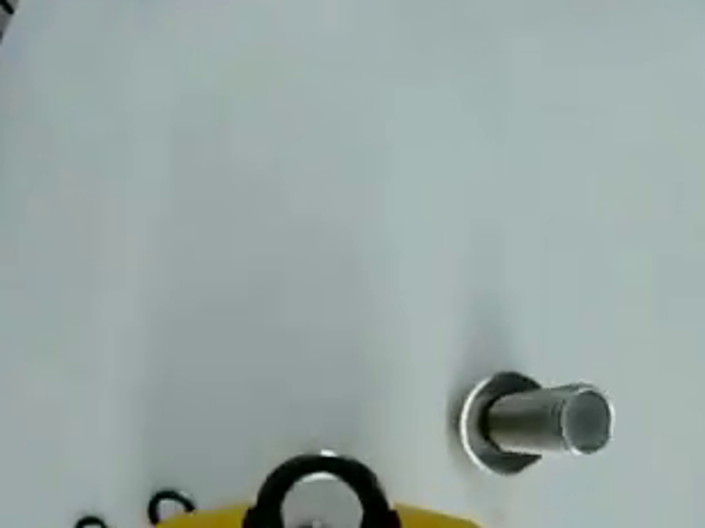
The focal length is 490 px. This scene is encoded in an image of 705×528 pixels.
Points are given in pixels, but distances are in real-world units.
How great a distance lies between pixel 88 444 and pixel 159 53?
0.605ft

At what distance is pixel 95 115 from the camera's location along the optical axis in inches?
7.93

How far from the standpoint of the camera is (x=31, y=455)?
152 millimetres

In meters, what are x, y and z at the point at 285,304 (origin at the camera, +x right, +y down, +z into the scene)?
(-0.025, 0.015, 0.179)

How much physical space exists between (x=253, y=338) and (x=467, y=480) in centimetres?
9.5

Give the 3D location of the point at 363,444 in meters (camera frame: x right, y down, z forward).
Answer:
(0.005, 0.064, 0.165)

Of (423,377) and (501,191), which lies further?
(501,191)

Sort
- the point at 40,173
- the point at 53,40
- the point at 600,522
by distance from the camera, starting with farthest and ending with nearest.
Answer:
the point at 53,40 → the point at 40,173 → the point at 600,522

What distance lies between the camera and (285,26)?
0.223 meters

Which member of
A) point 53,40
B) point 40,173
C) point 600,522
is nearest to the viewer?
point 600,522

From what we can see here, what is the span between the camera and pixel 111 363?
0.548 ft

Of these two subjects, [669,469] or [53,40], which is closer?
[669,469]

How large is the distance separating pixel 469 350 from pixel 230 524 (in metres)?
0.116

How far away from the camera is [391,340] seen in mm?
178

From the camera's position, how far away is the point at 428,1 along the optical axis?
0.775 ft

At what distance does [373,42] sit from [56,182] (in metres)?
0.164

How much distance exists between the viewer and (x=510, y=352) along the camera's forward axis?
0.180 m

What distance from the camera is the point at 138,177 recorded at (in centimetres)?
19.2

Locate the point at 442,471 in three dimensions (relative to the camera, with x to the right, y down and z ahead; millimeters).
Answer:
(34, 75, 164)

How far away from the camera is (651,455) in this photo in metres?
0.170

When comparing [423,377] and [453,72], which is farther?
[453,72]

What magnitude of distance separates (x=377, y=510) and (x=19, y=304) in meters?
0.165

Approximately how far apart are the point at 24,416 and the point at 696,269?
313mm
